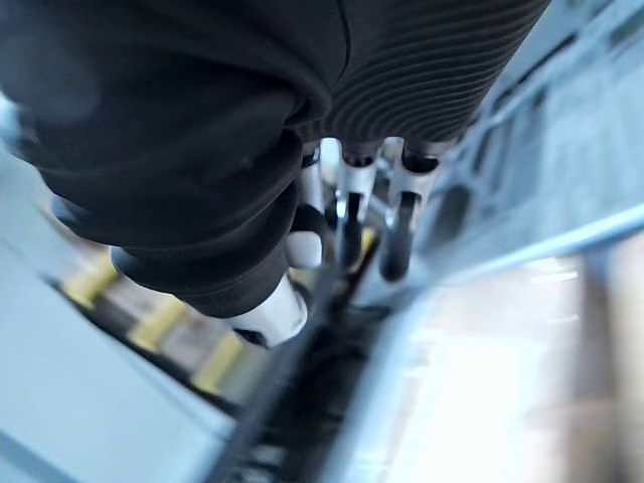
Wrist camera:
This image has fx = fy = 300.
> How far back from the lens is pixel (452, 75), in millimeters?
62mm
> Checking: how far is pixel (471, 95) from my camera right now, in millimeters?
69mm
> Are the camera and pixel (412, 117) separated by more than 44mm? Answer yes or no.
yes
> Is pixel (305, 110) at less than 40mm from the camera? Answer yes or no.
no
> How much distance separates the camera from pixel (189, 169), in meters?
0.052m
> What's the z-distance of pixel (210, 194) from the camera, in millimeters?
56mm
